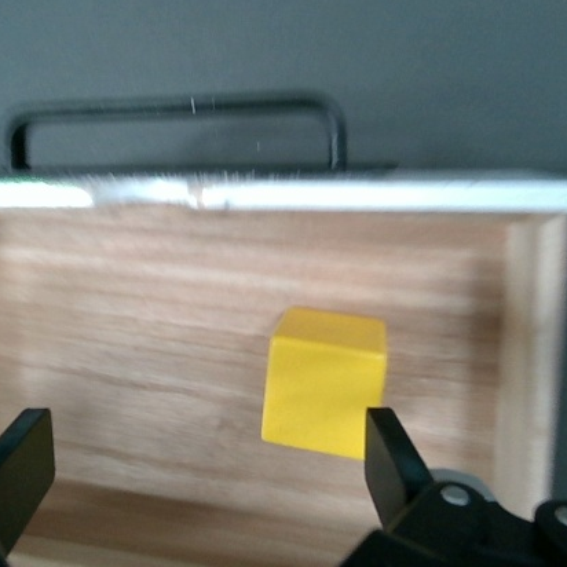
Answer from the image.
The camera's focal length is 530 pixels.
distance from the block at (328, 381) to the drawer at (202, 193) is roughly 0.087 m
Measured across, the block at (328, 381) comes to 0.045 m.
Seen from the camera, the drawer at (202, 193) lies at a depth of 0.199 m.
